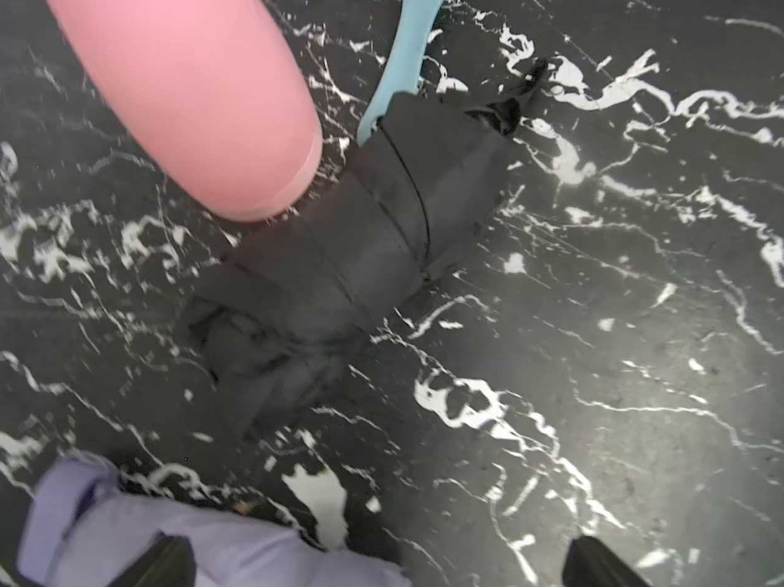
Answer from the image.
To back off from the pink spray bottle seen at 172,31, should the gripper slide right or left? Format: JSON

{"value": "right"}

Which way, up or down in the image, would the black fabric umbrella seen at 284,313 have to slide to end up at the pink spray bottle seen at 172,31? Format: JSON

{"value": "up"}

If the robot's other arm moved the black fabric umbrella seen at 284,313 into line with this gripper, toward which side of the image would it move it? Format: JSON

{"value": "right"}

